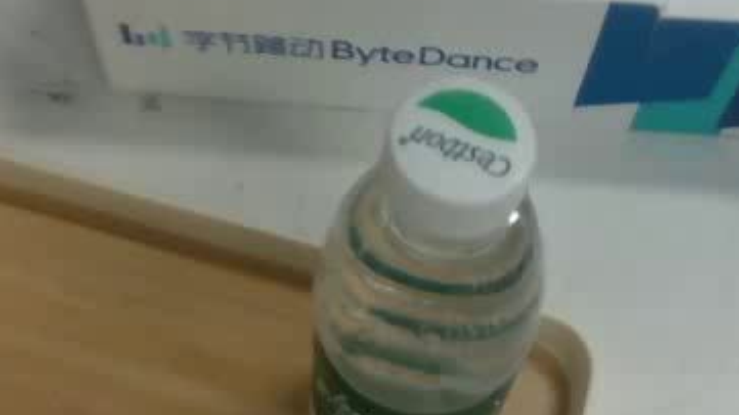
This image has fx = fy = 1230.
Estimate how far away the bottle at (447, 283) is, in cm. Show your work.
True span ~ 5.8 cm
Endpoints: (316, 278), (543, 287)
Span in the image = sqrt((543 - 316)**2 + (287 - 278)**2) = 227 px
Distance = focal length * true span / span in the image = 1230 * 5.8 / 227 = 31.4 cm
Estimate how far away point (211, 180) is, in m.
0.47
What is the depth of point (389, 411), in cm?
33.8
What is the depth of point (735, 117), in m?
0.46
